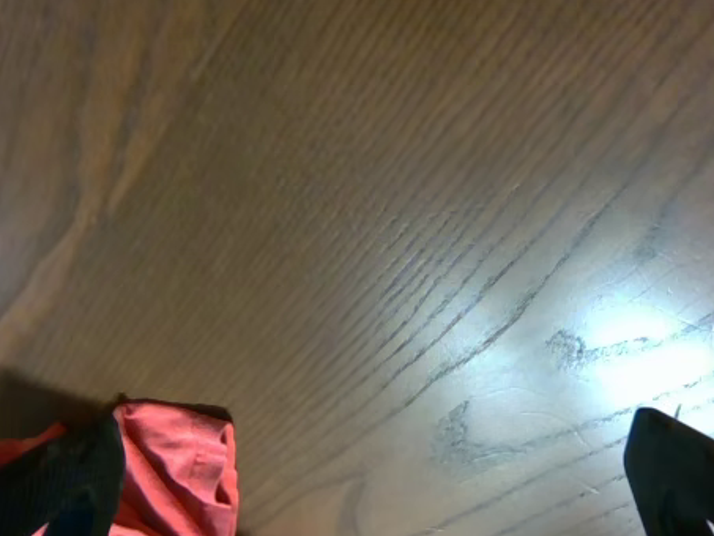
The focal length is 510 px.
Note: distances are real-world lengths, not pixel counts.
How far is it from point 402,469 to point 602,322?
4.89 inches

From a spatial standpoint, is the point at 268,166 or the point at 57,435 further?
the point at 57,435

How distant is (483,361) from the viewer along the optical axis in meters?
0.23

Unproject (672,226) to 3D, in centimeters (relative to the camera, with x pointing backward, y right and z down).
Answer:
(-18.7, 11.8, -1.6)

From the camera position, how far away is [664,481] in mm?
82

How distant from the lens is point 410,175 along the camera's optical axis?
20.1 centimetres

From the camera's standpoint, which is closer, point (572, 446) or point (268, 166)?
point (268, 166)

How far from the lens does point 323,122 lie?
20.0cm

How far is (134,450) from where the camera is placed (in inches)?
11.59

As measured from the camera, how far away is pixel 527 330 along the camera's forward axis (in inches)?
8.51

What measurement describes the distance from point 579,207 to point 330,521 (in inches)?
8.48

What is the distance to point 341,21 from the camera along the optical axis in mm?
184

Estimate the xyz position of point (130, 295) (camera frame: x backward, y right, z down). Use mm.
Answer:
(-255, -112, 14)

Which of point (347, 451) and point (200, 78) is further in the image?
point (347, 451)

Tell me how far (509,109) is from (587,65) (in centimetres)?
2.9

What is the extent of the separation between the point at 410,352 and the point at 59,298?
0.600 feet

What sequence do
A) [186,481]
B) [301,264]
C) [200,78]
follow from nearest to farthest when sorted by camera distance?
[200,78] < [301,264] < [186,481]

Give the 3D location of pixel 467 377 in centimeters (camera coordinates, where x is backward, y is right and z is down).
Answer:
(-23.2, 5.0, 5.0)

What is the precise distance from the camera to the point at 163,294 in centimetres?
25.0

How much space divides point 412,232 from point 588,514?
16.8 centimetres

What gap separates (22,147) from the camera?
0.24 m

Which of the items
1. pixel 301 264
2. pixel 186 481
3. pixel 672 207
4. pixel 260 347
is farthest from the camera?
pixel 186 481

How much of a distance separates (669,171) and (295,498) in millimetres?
244
